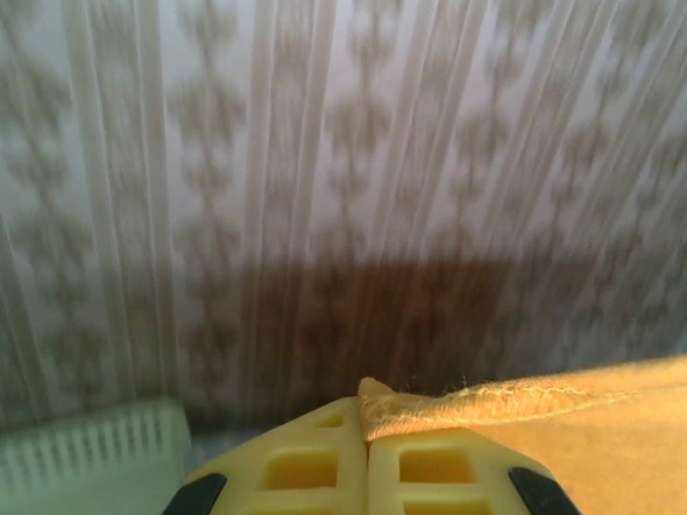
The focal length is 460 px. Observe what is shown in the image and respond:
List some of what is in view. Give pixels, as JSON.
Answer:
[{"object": "t-shirt", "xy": [529, 399]}]

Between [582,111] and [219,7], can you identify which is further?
[582,111]

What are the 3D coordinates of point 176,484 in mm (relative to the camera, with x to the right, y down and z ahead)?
(-199, 270, 544)

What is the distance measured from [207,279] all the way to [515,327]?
17.58 inches

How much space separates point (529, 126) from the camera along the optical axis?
0.493 m

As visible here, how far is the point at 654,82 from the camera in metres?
0.499

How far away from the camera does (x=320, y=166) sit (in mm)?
462

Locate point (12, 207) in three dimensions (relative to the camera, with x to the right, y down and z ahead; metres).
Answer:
(-0.299, -0.045, 0.415)

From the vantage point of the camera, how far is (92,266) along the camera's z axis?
0.463 metres

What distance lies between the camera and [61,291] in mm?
470

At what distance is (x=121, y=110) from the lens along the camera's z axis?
0.392 m

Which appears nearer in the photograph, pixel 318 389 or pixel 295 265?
pixel 295 265

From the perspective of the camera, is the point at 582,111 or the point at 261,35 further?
the point at 582,111

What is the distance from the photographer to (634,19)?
1.483 ft

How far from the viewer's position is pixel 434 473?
0.239 feet

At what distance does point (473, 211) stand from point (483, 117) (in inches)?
4.48

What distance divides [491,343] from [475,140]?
12.94 inches

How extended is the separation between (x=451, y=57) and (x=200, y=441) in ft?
1.828
